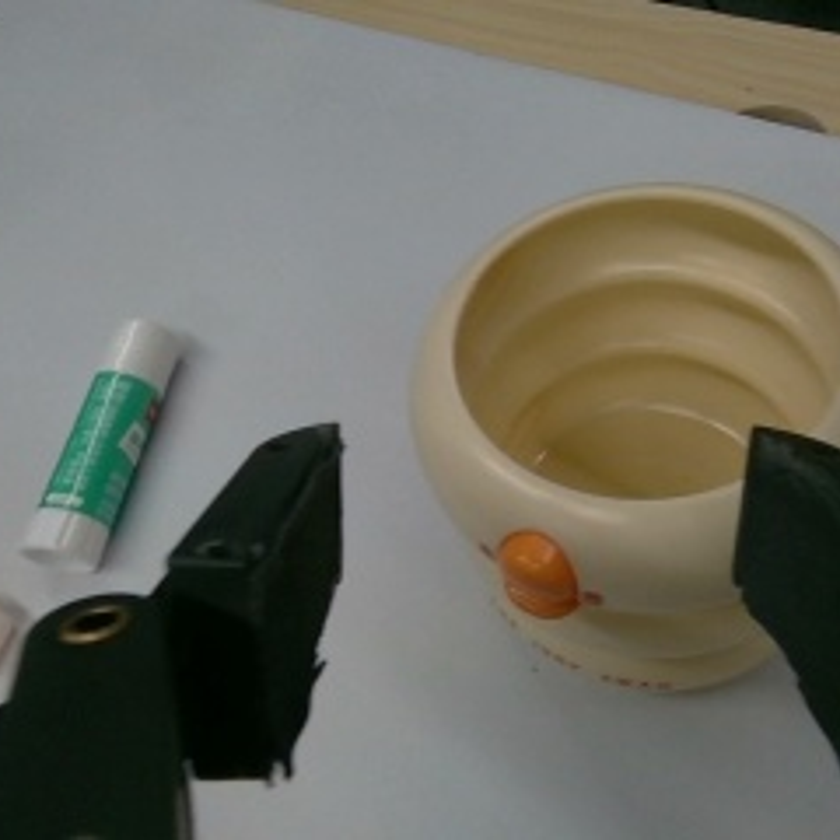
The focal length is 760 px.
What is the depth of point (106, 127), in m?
0.424
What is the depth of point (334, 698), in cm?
22.7
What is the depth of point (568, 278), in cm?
19.0
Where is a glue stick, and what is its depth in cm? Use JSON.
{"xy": [82, 502], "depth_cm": 25.9}
